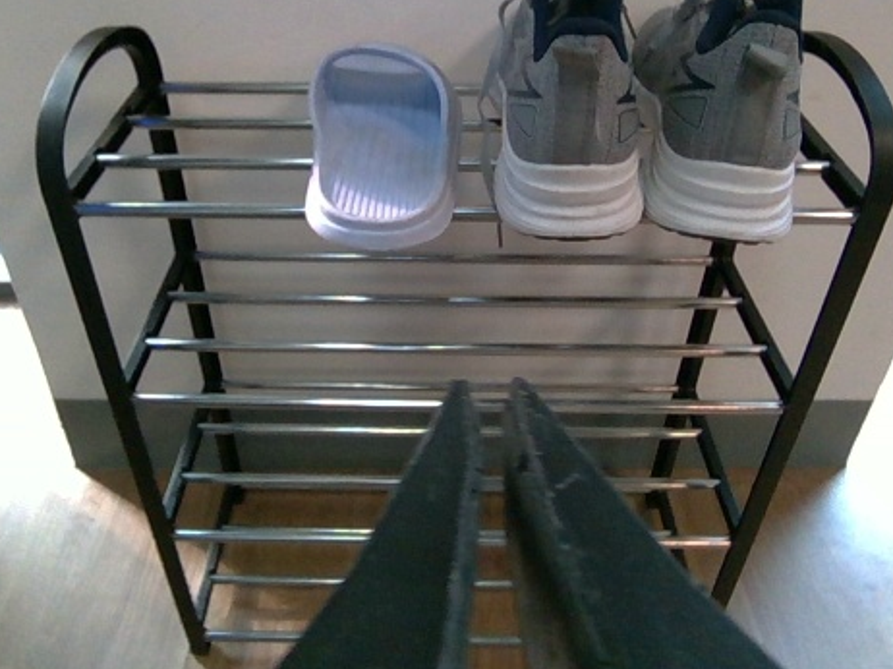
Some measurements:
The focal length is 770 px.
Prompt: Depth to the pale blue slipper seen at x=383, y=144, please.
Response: The pale blue slipper seen at x=383, y=144 sits about 47.9 centimetres away.

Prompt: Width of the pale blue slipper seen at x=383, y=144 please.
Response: roughly 8.8 centimetres

